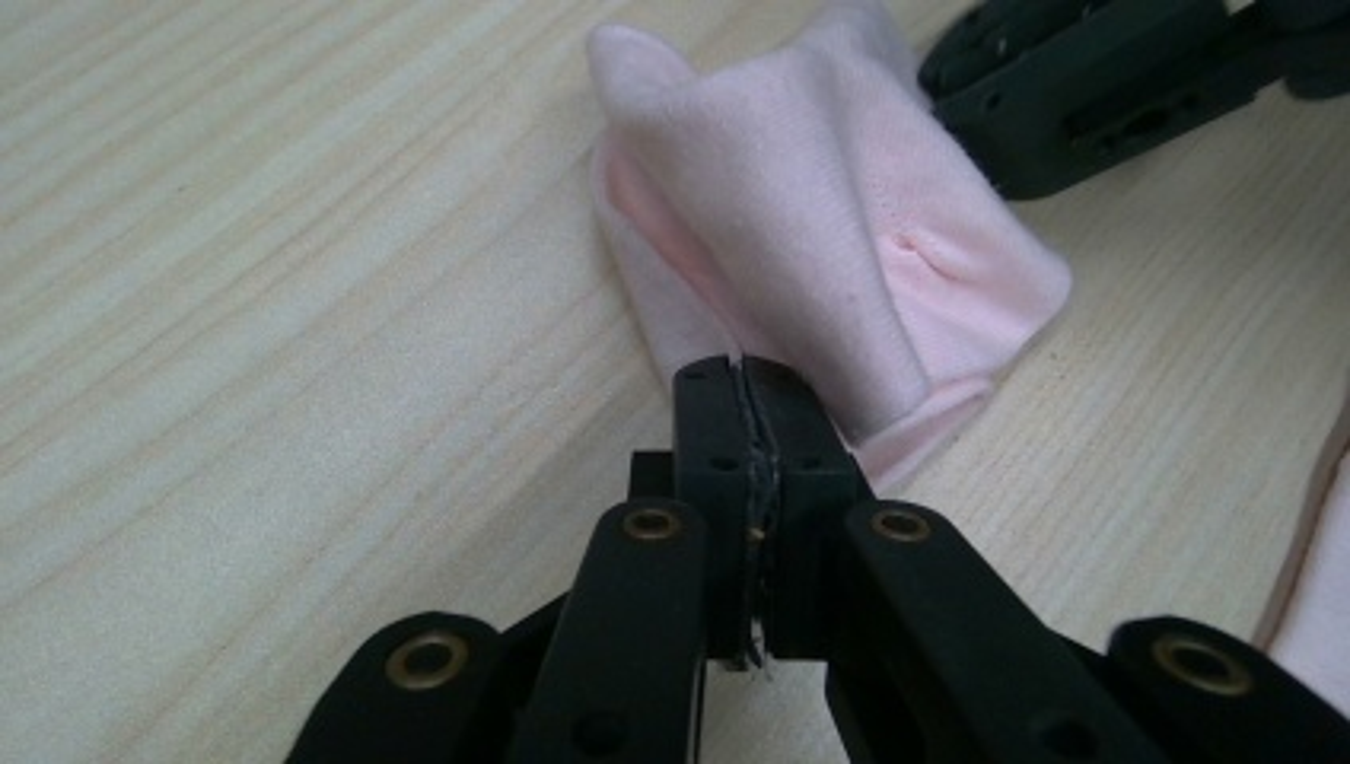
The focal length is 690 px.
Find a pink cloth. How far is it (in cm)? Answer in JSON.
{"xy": [823, 246], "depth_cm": 7.7}
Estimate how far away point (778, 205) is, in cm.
7.5
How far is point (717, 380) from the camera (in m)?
0.09
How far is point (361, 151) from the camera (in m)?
0.12
